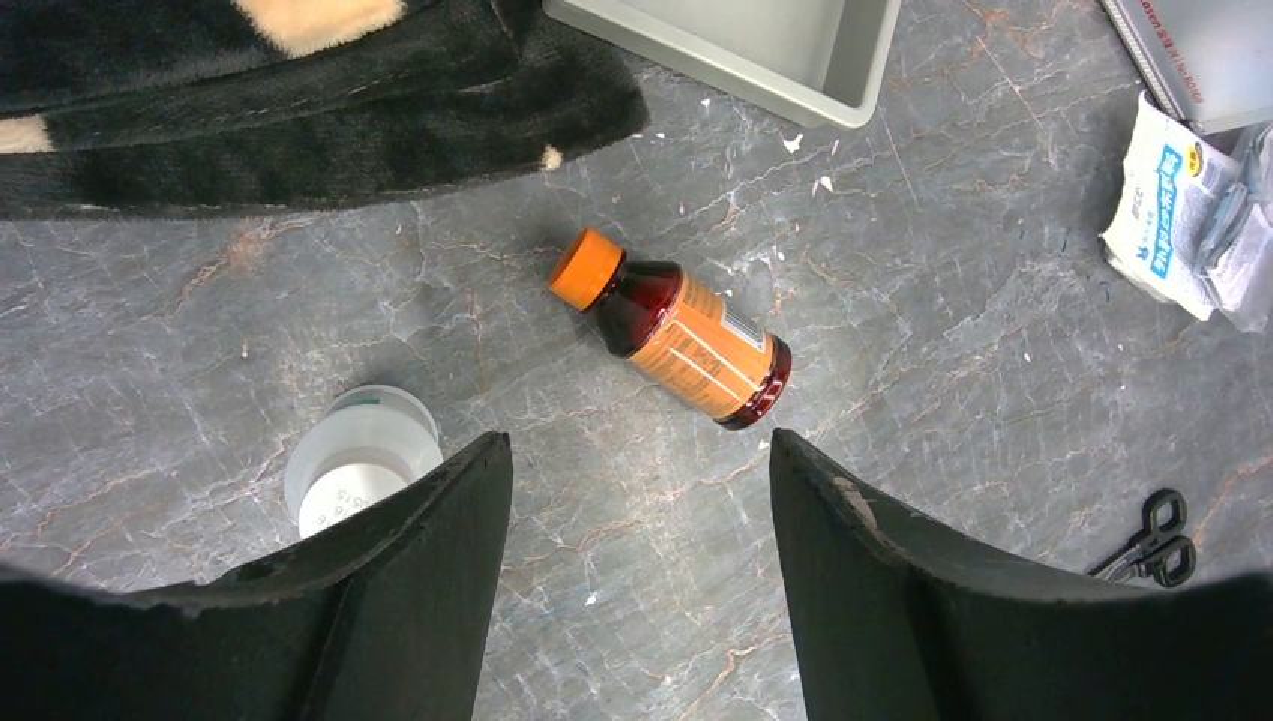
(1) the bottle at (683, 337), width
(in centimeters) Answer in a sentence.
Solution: In reality, the bottle at (683, 337) is 4.1cm wide.
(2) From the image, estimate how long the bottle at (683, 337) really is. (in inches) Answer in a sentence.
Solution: At full length, the bottle at (683, 337) measures close to 4.0in.
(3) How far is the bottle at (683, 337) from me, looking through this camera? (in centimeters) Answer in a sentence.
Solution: Along the camera's viewing axis, the bottle at (683, 337) is 24.5cm out.
